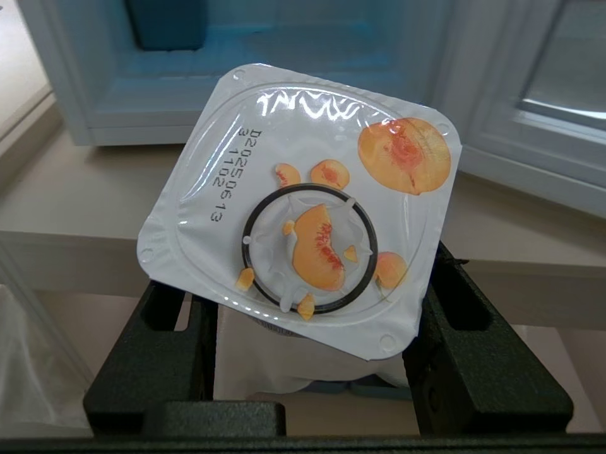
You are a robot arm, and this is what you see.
Along the camera's viewing axis, the surface at (65, 309) is 0.489 m out.
The camera depth at the surface at (56, 219) is 0.349 m.
Of the surface at (325, 362) and the surface at (86, 316), the one farther from the camera is the surface at (325, 362).
